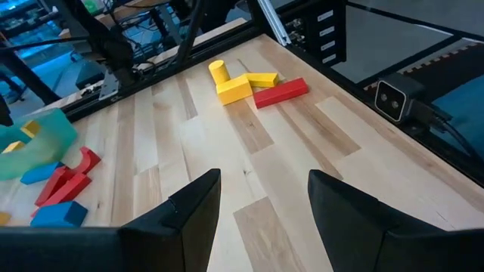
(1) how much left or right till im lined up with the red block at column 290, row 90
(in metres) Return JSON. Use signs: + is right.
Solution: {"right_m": 0.065}
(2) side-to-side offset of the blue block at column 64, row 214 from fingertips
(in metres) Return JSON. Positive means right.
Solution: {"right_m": -0.259}
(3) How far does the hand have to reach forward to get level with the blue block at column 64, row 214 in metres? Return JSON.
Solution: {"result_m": 0.181}
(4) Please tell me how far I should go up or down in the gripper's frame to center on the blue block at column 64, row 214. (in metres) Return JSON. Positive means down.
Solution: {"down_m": 0.158}
